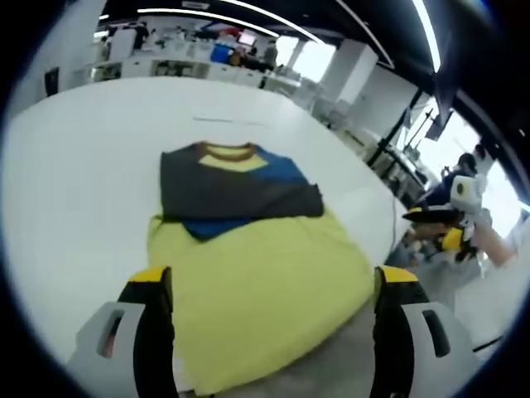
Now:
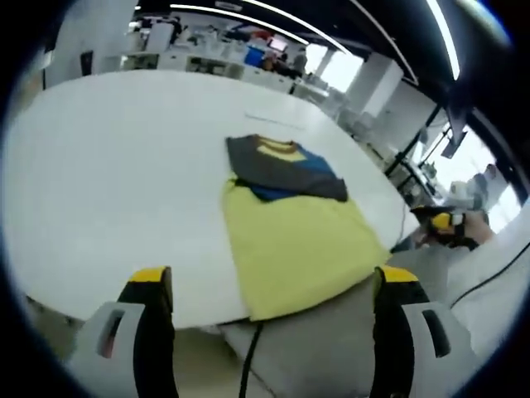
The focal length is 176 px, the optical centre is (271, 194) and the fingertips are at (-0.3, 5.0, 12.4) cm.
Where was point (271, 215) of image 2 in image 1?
[211, 258]
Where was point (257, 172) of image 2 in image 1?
[194, 199]
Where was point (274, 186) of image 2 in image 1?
[216, 214]
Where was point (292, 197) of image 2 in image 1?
[244, 226]
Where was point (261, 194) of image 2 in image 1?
[198, 230]
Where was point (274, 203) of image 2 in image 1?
[217, 240]
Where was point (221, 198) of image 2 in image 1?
[145, 244]
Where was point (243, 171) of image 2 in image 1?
[173, 199]
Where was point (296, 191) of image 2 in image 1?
[250, 216]
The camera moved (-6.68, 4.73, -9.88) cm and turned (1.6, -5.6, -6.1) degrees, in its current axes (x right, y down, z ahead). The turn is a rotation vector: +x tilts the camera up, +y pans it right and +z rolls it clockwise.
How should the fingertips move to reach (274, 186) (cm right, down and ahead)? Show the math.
Same point in image 1: (216, 214)
Lens distortion: small
With the camera's turn undone = (216, 214) rotated by (-1.6, 5.6, 6.1) degrees = (232, 213)
Parallax in x = 232 - 274 = -42 px
Pixels from centre = 232 - 271 = -39 px
Depth = (focal length × move right - pixels from centre × move ahead) / parallax = (176 × (-6.68) - (-39) × (-9.88)) / (-42) = (-1175.68 - 385.32) / (-42) = -1561 / (-42) = 37.2 cm
Right of the camera = (x - centre x) × depth / focal length = (274 - 271) × 37.2 / 176 = 0.6 cm
Down from the camera = (y - centre y) × depth / focal length = (186 - 194) × 37.2 / 176 = -1.7 cm
From the fingertips = (right, down, depth) - fingertips = (0.6, -1.7, 37.2) - (-0.3, 5.0, 12.4) = (0.9, -6.7, 24.8) cm
Between the fingers? no
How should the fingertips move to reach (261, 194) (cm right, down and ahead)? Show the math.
Same point in image 1: (198, 230)
Lens distortion: too large to triangulate
Estimated depth ≈ 32.8 cm
Right of the camera ≈ -2.0 cm
Down from the camera ≈ -0.1 cm
From the fingertips = (right, down, depth) - fingertips = (-2.0, -0.1, 32.8) - (-0.3, 5.0, 12.4) = (-1.7, -5.1, 20.4) cm
Between the fingers? no
